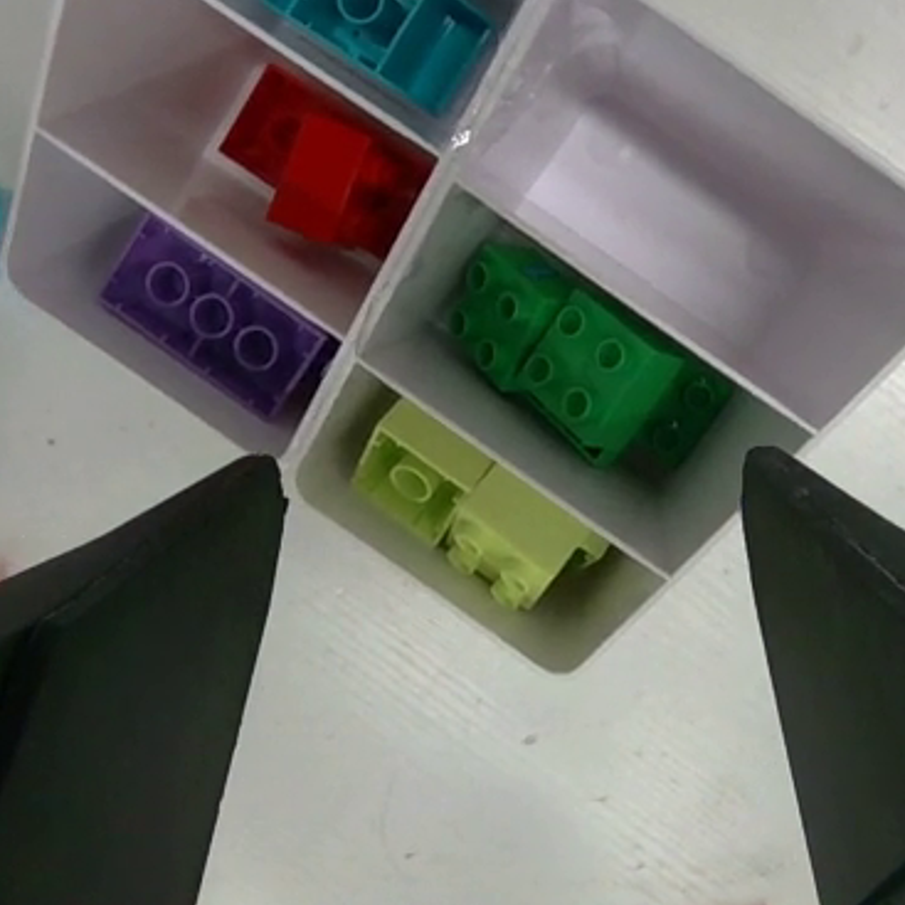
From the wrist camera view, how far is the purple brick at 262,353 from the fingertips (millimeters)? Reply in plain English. Something like 156 millimetres.
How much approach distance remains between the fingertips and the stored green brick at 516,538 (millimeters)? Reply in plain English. 47 millimetres along the approach axis.
